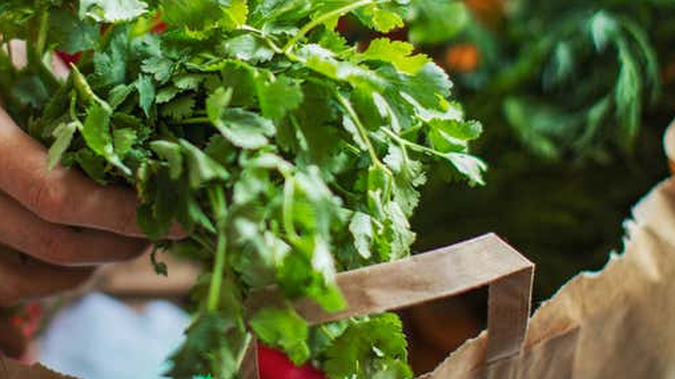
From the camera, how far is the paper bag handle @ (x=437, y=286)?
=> About 60.4 cm
